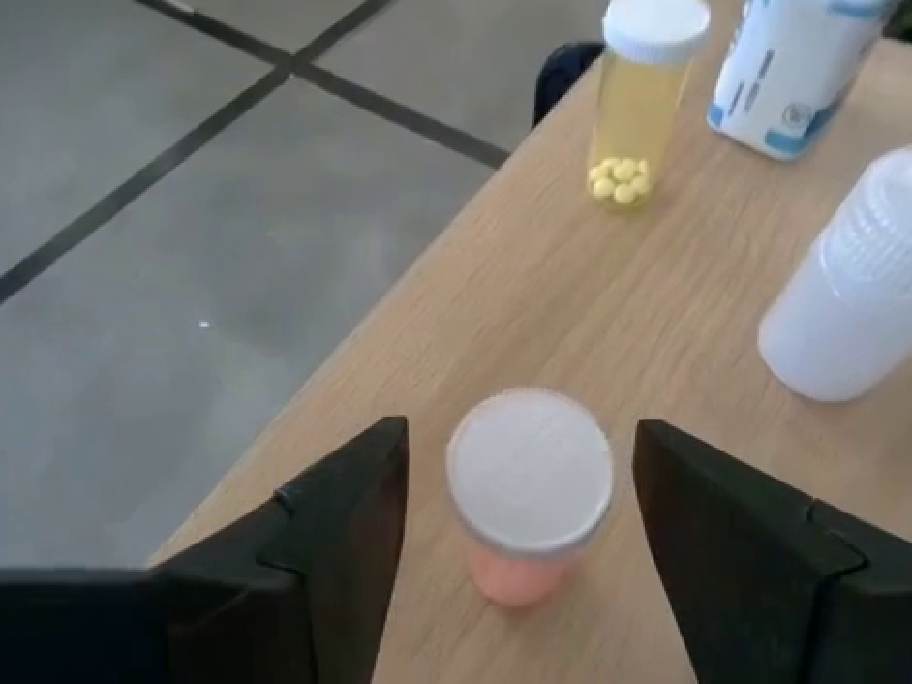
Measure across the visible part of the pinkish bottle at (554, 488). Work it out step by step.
Physical size ≈ 2.4 cm
Opposite edges: (457, 513), (613, 473)
Apparent size = √((613 − 457)² + (513 − 473)²) = 161 px
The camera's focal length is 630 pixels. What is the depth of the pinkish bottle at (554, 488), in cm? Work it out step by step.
Distance = focal length × physical size ÷ apparent size = 630 × 2.4 ÷ 161 = 9.4 cm
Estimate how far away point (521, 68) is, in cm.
178.8
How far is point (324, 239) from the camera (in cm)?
145.9
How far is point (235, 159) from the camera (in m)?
1.610
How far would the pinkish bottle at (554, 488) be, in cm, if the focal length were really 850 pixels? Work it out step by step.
Distance = focal length × physical size ÷ apparent size = 850 × 2.4 ÷ 161 = 12.7 cm
